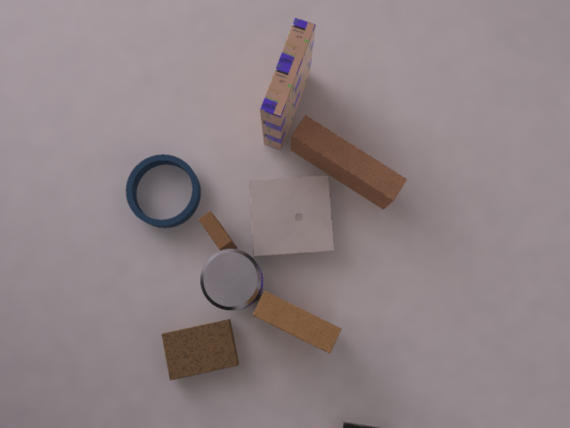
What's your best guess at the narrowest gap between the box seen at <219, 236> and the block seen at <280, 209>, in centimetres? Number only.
2.1
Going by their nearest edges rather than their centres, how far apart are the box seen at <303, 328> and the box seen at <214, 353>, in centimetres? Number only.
3.5
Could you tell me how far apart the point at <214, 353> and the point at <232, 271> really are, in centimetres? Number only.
14.1
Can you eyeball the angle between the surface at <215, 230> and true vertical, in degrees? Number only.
90
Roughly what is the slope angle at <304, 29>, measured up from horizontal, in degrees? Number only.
0
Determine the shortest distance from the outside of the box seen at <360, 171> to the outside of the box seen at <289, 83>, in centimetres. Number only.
1.1
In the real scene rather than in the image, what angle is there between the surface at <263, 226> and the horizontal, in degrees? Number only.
0
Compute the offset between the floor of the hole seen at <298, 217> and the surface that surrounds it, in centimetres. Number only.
0.3
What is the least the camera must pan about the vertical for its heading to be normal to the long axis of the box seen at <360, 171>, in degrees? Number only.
33
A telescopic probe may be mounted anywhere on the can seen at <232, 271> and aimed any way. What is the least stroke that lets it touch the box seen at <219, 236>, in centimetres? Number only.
0.4
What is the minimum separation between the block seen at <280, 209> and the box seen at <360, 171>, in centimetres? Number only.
0.5
